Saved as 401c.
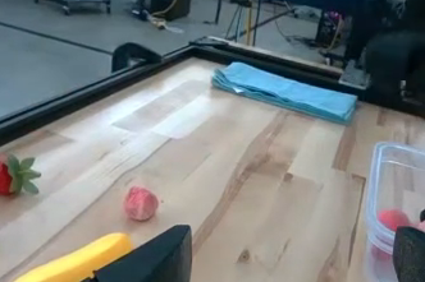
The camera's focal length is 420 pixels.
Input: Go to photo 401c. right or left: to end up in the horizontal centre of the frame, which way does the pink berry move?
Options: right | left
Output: right
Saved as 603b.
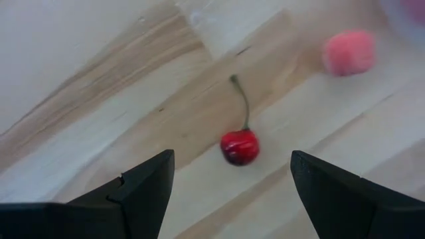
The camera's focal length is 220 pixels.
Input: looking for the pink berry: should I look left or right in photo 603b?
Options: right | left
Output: right
